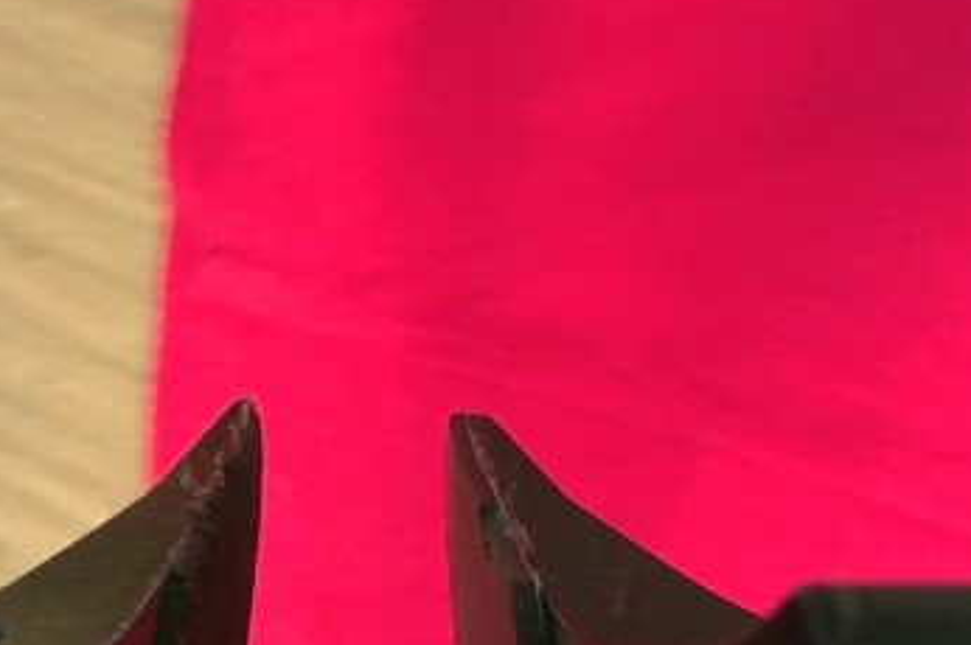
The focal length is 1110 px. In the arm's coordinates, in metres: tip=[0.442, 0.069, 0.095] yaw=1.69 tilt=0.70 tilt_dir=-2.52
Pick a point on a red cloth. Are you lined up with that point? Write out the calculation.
Red cloth: pixel (733, 96)
Where the gripper would land if lowered straight down: (514, 288)
Offset right in the picture ≈ 0.039 m
Offset up in the picture ≈ 0.040 m
Picture right, in the arm's axes = (cos(yaw), sin(yaw)) = (cos(1.69), sin(1.69)) = (-0.119, 0.993)
Picture up, in the arm's axes = (-sin(yaw), cos(yaw)) = (-0.993, -0.119)
Move = offset right * picture right + offset up * picture up = 0.039 * (-0.119, 0.993) + 0.040 * (-0.993, -0.119) = (-0.044, 0.034) m
New position = tip + move = (0.442, 0.069) + (-0.044, 0.034) = (0.398, 0.103) m
Length of the move = sqrt((-0.044)^2 + 0.034^2) = 0.056 m
Lined up (within 0.02 m)? 0.056 >= 0.02, so no
